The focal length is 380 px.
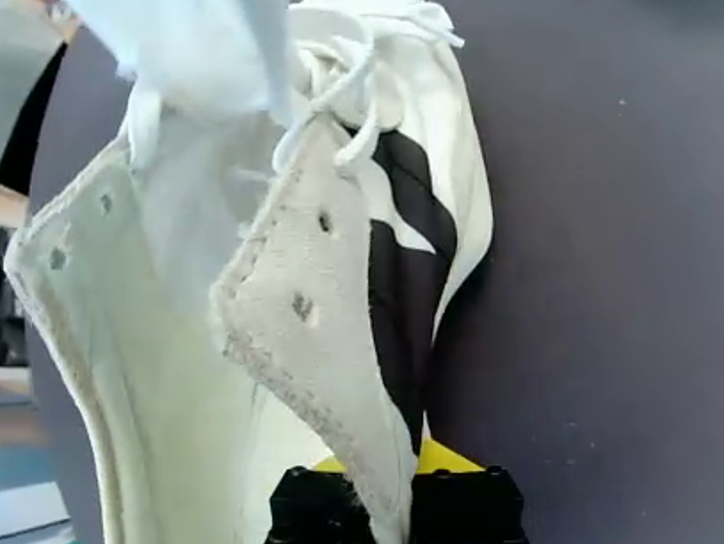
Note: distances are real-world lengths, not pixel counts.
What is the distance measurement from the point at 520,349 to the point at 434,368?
0.04 meters

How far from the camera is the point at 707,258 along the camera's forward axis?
0.12 metres

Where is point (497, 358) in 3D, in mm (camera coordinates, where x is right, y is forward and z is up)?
(58, 152, -37)

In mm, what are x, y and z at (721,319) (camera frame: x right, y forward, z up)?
(170, 116, -19)

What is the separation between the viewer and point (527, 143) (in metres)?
0.16

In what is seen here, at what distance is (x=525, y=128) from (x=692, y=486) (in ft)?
0.66

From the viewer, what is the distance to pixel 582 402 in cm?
13.5

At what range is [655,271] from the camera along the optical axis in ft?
0.44

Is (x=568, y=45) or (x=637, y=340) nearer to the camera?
(x=637, y=340)

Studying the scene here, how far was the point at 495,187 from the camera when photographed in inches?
6.48

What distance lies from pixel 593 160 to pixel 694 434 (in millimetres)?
144

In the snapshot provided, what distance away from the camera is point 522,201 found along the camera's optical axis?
0.16 m

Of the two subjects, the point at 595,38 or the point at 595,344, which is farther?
the point at 595,38

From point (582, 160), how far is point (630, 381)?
0.11m

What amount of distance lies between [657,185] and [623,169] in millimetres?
20

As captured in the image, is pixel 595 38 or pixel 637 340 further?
pixel 595 38

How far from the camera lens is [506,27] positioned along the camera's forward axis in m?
0.18

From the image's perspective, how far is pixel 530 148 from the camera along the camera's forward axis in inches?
6.37

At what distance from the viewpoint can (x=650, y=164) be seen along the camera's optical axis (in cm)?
14.1

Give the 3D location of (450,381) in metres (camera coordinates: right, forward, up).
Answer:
(0.039, 0.156, -0.048)

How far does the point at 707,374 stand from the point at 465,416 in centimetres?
12.3
